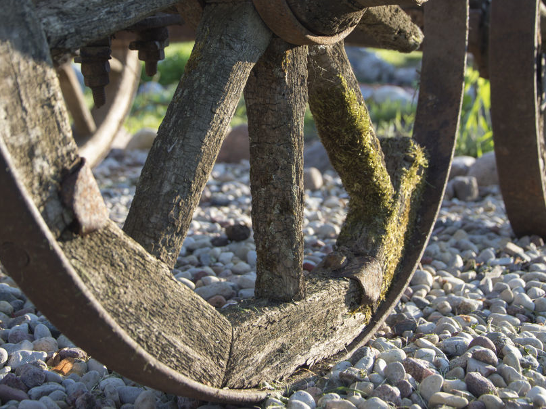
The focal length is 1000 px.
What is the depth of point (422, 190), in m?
1.35
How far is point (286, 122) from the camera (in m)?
1.09
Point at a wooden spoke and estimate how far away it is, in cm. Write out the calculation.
Pixel: (277, 167)
Edges: (275, 37), (277, 299)
Span in pixels = √((277 - 275)² + (299 - 37)²) = 262 px
Actual span ≈ 28.4 cm
Depth = focal length × actual span / span in pixels = 1000 × 28.4 / 262 = 108.4 cm
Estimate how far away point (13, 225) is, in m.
0.80
